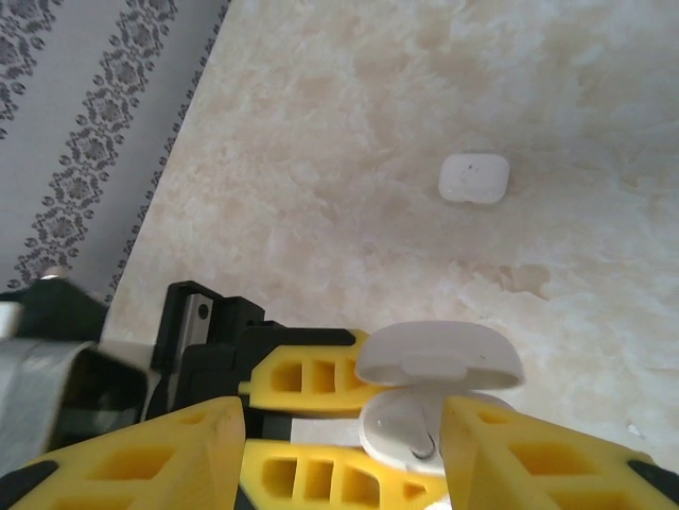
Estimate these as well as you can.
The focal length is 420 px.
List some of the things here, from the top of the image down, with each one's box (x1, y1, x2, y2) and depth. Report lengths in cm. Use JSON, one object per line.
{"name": "small white plastic case", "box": [438, 154, 509, 204], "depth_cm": 36.2}
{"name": "small white plastic case", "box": [355, 321, 523, 476], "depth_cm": 10.7}

